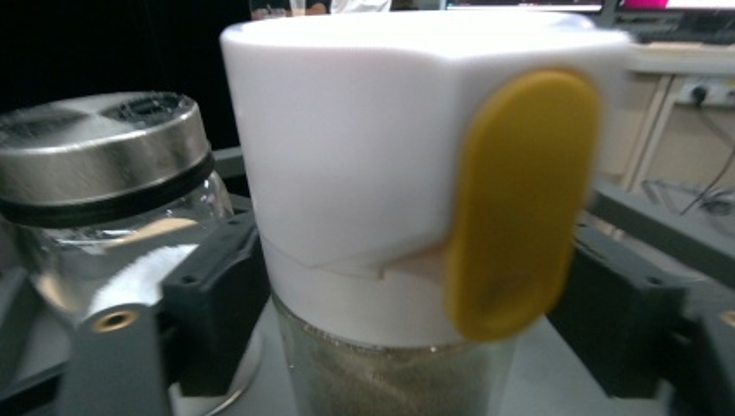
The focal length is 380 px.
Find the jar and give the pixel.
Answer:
(373,174)

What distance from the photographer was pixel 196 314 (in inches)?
2.75

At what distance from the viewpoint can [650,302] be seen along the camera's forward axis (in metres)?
0.067

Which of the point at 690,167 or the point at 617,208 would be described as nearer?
the point at 617,208

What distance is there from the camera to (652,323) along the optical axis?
6.8cm

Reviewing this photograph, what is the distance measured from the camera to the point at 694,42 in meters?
1.277

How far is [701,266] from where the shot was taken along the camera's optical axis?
155 mm

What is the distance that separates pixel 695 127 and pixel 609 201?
1.430 metres

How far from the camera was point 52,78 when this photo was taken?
101.8 cm

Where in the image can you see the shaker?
(94, 174)

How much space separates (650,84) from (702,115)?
185 mm

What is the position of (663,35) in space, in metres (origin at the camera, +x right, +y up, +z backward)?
(1.079, 0.628, -1.363)

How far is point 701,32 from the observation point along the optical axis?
4.487ft

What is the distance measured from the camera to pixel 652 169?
4.379 ft

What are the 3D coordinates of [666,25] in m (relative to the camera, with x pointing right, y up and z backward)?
(1.134, 0.693, -1.417)

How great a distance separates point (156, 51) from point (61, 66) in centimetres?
24.6

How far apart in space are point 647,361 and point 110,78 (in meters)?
1.436

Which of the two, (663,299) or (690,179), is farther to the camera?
(690,179)

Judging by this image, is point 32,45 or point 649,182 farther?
point 649,182
